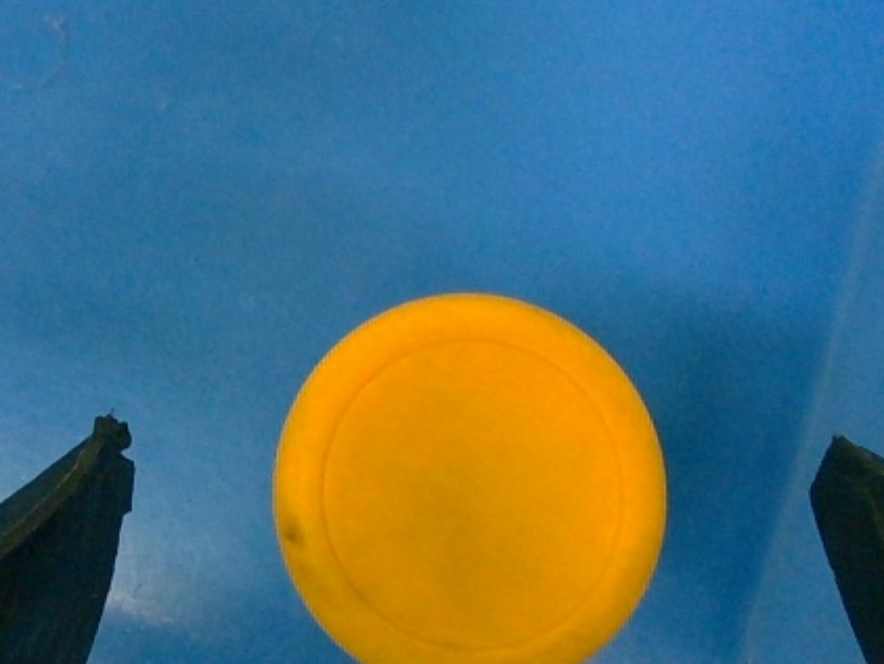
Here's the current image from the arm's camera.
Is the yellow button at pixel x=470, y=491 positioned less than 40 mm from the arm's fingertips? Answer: Yes.
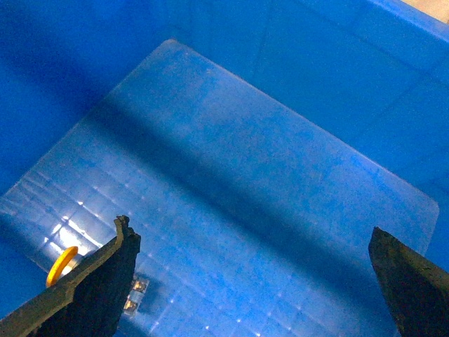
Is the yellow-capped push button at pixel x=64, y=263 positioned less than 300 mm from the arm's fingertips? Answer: Yes.
